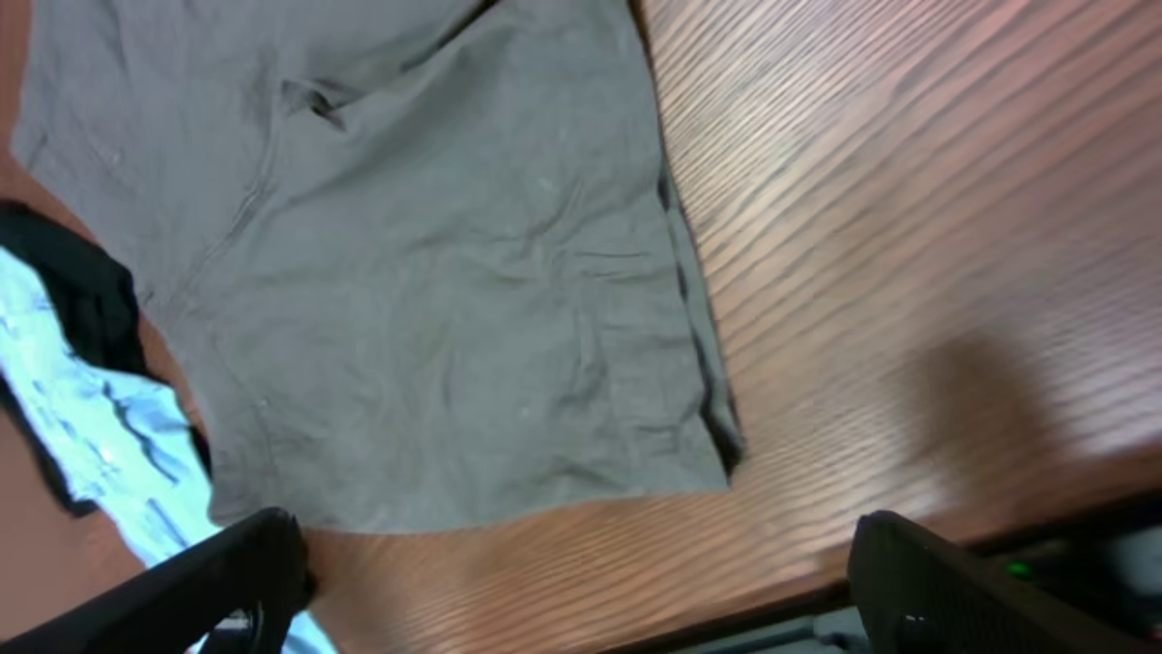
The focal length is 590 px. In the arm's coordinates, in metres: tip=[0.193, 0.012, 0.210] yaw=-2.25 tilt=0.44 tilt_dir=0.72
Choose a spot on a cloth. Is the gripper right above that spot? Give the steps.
Cloth: at (360, 171)
Going straight down, the gripper lands at: (773, 252)
Offset right in the image ≈ -0.262 m
Offset up in the image ≈ 0.026 m
Image right, in the arm's axes = (cos(yaw), sin(yaw)) = (cos(-2.25), sin(-2.25)) = (-0.628, -0.778)
Image up, in the arm's axes = (-sin(yaw), cos(yaw)) = (0.778, -0.628)
Move = offset right * image right + offset up * image up = -0.262 * (-0.628, -0.778) + 0.026 * (0.778, -0.628) = (0.185, 0.188) m
Goal = tip + move = (0.193, 0.012) + (0.185, 0.188) = (0.378, 0.200) m
Length of the move = sqrt(0.185^2 + 0.188^2) = 0.264 m
Lined up (within 0.02 m)? 0.264 >= 0.02, so no
